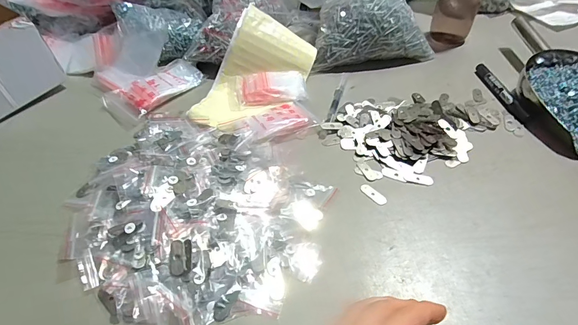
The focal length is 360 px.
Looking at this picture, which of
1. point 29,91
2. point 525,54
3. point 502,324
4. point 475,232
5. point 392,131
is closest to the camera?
point 502,324

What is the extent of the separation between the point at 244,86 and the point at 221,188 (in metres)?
0.197

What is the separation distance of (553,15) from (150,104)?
30.46 inches

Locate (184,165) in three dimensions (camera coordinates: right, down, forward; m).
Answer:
(-0.117, 0.003, 0.395)

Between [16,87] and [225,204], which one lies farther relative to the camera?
[16,87]

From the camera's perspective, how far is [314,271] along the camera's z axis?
33.8 centimetres

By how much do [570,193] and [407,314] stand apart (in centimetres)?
28.9

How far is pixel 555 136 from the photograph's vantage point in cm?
44.6

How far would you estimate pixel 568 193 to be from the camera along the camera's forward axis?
39.5cm

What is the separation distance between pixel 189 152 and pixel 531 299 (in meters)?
0.371

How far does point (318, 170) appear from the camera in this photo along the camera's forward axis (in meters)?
0.426

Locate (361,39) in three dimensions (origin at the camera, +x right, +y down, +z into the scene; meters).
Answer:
(0.111, -0.190, 0.546)

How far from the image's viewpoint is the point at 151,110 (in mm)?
500

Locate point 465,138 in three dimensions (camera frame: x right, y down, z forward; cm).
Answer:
(22.6, -3.0, 45.5)

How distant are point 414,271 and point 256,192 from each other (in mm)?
177

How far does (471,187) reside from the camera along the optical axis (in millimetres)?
407

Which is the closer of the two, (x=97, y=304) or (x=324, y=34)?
(x=97, y=304)

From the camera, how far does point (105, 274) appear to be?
0.326 m

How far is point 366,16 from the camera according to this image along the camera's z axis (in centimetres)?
53.3

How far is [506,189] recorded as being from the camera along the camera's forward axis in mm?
402

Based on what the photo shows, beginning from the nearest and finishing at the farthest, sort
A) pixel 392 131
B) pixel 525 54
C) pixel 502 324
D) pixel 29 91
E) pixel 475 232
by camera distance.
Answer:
pixel 502 324, pixel 475 232, pixel 392 131, pixel 29 91, pixel 525 54

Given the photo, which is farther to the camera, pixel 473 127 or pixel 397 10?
pixel 397 10

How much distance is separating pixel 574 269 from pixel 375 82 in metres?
0.339
